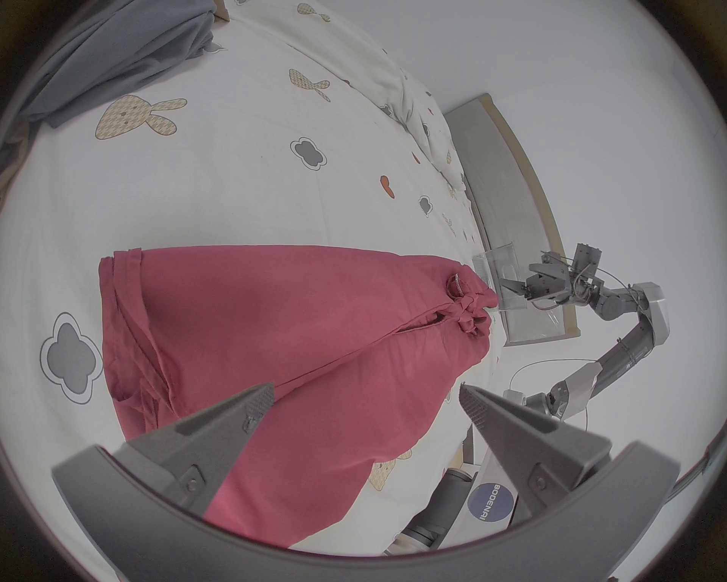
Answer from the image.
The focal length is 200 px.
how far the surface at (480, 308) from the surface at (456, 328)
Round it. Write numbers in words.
seven centimetres

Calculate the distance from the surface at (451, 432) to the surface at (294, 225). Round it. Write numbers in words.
forty-two centimetres

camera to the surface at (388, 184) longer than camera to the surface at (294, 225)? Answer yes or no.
yes

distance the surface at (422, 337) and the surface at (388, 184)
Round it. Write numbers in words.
twenty-five centimetres

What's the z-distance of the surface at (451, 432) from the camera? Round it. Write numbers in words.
thirty centimetres

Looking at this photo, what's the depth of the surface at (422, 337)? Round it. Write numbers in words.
twenty-four centimetres

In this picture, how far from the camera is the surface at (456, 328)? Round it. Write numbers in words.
thirty-five centimetres

